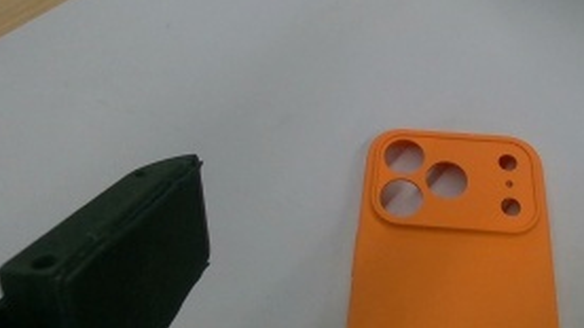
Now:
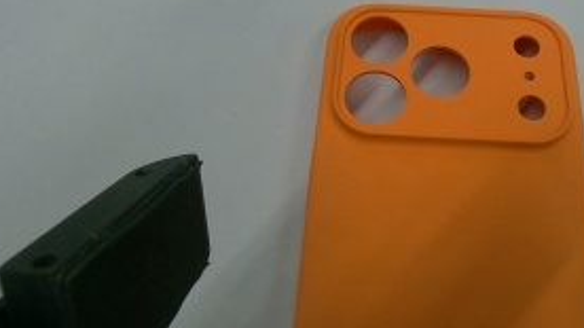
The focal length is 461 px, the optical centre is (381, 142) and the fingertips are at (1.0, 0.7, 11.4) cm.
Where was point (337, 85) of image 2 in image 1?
[374, 187]
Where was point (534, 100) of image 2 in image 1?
[513, 201]
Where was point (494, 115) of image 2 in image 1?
[484, 211]
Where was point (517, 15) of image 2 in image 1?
[501, 140]
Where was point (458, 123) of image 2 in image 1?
[458, 217]
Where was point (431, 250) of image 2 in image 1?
[439, 308]
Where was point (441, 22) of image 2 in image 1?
[447, 144]
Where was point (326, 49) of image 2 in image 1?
[366, 161]
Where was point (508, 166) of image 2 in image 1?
[495, 248]
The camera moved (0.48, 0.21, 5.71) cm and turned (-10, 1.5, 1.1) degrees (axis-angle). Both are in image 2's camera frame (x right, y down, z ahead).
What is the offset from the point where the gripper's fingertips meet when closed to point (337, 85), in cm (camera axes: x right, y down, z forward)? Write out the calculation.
In image 1: (374, 187)
Lens distortion: small
Corrected for the turn = (374, 187) rotated by (10, -1.5, -1.1) degrees = (362, 107)
Parallax in x = 362 - 337 = 25 px
Pixels from centre = 362 - 381 = -19 px
Depth = (focal length × move right - pixels from centre × move ahead) / parallax = (461 × 0.48 - (-19) × 5.71) / 25 = (221.28 - (-108.49)) / 25 = 329.77 / 25 = 13.2 cm
Right of the camera = (x - centre x) × depth / focal length = (337 - 381) × 13.2 / 461 = -1.3 cm
Down from the camera = (y - centre y) × depth / focal length = (85 - 142) × 13.2 / 461 = -1.6 cm
From the fingertips = (right, down, depth) - fingertips = (-1.3, -1.6, 13.2) - (1.0, 0.7, 11.4) = (-2.3, -2.3, 1.8) cm
Would the fingertips close on that exact spot? no
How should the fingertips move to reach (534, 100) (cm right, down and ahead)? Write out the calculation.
In image 1: (513, 201)
Lens distortion: small
Corrected for the turn = (513, 201) rotated by (10, -1.5, -1.1) degrees = (500, 118)
Parallax in x = 500 - 534 = -34 px
Pixels from centre = 500 - 381 = 119 px
Depth = (focal length × move right - pixels from centre × move ahead) / parallax = (461 × 0.48 - 119 × 5.71) / (-34) = (221.28 - 679.49) / (-34) = -458.21 / (-34) = 13.5 cm
Right of the camera = (x - centre x) × depth / focal length = (534 - 381) × 13.5 / 461 = 4.5 cm
Down from the camera = (y - centre y) × depth / focal length = (100 - 142) × 13.5 / 461 = -1.2 cm
From the fingertips = (right, down, depth) - fingertips = (4.5, -1.2, 13.5) - (1.0, 0.7, 11.4) = (3.5, -1.9, 2.1) cm
Would the fingertips close on that exact spot? no
